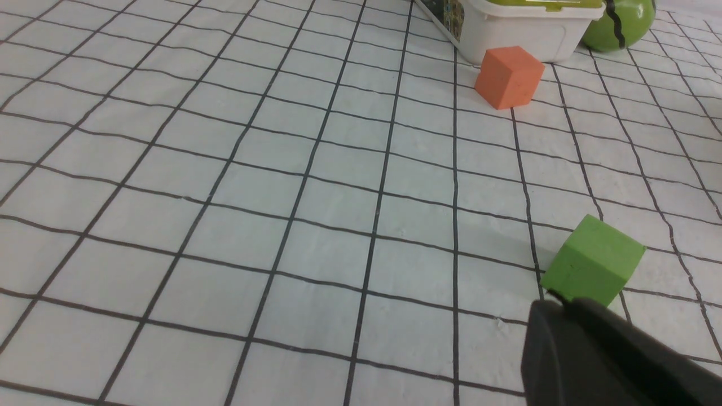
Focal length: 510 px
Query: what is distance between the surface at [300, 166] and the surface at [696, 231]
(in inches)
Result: 10.4 in
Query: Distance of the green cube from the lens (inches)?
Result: 10.0 in
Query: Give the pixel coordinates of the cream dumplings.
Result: no cream dumplings in this image
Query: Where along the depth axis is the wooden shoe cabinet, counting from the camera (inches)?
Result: no wooden shoe cabinet visible
